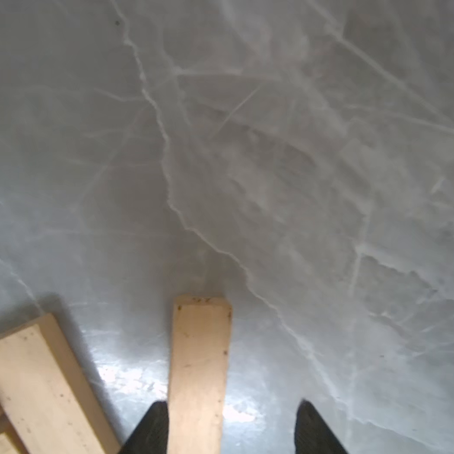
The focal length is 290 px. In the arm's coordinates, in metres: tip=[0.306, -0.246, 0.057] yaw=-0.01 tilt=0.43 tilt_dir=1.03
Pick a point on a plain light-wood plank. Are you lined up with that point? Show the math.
Plain light-wood plank: pixel (201, 322)
Going straight down, the gripper lands at: (214, 374)
Error right in the picture: about -0.005 m
Error up in the picture: about 0.021 m
Picture right, in the arm's axes = (cos(yaw), sin(yaw)) = (cos(-0.01), sin(-0.01)) = (1.000, -0.010)
Picture up, in the arm's axes = (-sin(yaw), cos(yaw)) = (0.010, 1.000)
Move = error right * picture right + error up * picture up = -0.005 * (1.000, -0.010) + 0.021 * (0.010, 1.000) = (-0.005, 0.021) m
New position = tip + move = (0.306, -0.246) + (-0.005, 0.021) = (0.301, -0.225) m
Distance to move = sqrt((-0.005)^2 + 0.021^2) = 0.022 m
Lined up (within 0.02 m)? 0.022 >= 0.02, so no
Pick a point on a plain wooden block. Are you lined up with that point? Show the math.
Plain wooden block: pixel (28, 366)
Going straight down, the gripper lands at: (214, 374)
Error right in the picture: about -0.071 m
Error up in the picture: about 0.009 m
Picture right, in the arm's axes = (cos(yaw), sin(yaw)) = (cos(-0.01), sin(-0.01)) = (1.000, -0.010)
Picture up, in the arm's axes = (-sin(yaw), cos(yaw)) = (0.010, 1.000)
Move = error right * picture right + error up * picture up = -0.071 * (1.000, -0.010) + 0.009 * (0.010, 1.000) = (-0.071, 0.010) m
New position = tip + move = (0.306, -0.246) + (-0.071, 0.010) = (0.235, -0.236) m
Distance to move = sqrt((-0.071)^2 + 0.010^2) = 0.072 m
Lined up (within 0.02 m)? 0.072 >= 0.02, so no
